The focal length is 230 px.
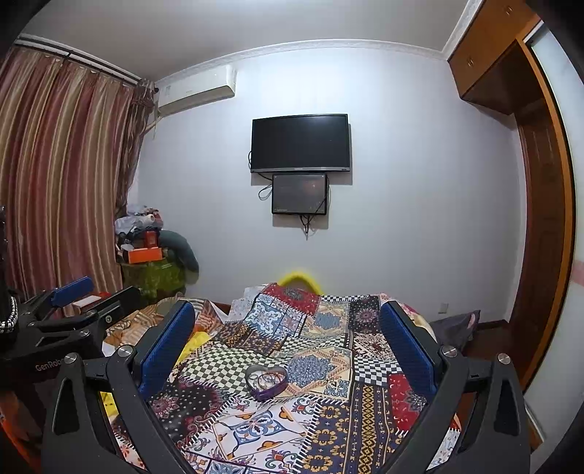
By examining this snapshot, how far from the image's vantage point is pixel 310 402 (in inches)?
14.22

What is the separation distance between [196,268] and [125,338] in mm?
1141

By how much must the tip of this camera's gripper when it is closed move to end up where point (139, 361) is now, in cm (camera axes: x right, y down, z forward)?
(-5.7, 1.0, -6.5)

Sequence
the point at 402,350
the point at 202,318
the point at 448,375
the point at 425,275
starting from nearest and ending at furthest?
1. the point at 448,375
2. the point at 402,350
3. the point at 202,318
4. the point at 425,275

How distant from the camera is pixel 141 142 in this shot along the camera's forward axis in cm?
191.4

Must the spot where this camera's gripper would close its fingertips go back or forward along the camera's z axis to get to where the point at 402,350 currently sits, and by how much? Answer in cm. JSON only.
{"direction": "back", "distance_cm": 4.0}

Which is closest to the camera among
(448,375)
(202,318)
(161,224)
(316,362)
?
(448,375)

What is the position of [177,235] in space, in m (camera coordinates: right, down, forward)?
(-0.883, -0.044, 1.717)

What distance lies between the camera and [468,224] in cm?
134.1

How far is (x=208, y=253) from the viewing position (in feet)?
6.144

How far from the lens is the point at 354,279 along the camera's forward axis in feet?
5.316

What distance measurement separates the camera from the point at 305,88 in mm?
1520

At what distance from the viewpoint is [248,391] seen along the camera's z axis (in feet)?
1.431

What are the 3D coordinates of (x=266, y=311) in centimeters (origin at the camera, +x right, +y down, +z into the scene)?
(-7.0, 27.0, 83.3)

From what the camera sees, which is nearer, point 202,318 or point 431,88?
point 202,318

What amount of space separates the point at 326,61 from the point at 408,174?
117.6cm

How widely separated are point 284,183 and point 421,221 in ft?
3.470

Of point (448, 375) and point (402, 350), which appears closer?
point (448, 375)

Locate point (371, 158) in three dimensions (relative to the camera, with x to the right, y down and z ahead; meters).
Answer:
(0.633, -0.604, 1.483)

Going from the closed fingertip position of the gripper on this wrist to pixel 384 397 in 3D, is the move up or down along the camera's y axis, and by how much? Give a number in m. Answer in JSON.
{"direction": "down", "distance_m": 0.303}

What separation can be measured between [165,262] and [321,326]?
1396mm

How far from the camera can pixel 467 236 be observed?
135.3cm

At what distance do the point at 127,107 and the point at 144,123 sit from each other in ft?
0.989

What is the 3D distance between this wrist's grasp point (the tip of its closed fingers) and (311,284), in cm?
157.3

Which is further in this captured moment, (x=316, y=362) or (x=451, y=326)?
(x=451, y=326)

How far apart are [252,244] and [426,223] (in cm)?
135.7

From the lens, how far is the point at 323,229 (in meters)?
1.633
